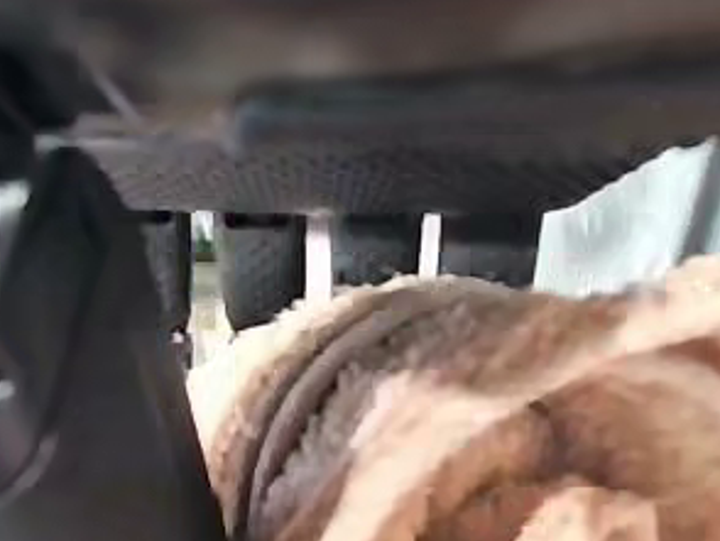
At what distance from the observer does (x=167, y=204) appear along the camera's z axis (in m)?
0.09

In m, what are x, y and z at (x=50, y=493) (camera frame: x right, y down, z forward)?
(-0.025, 0.017, 0.055)

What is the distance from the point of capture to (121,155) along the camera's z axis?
0.07 m

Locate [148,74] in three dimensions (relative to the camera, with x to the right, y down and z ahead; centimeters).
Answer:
(-1.6, -1.4, 5.8)

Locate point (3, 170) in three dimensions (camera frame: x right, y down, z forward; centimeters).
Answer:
(-2.7, -0.7, 5.6)

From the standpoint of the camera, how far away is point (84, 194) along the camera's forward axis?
0.06 metres

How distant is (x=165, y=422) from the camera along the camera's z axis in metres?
0.07

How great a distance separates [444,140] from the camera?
0.218 ft

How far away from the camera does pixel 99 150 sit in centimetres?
7.2

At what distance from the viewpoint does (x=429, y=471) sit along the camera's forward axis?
0.237ft

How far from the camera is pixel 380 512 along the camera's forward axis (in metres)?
0.07

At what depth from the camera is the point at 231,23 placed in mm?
54
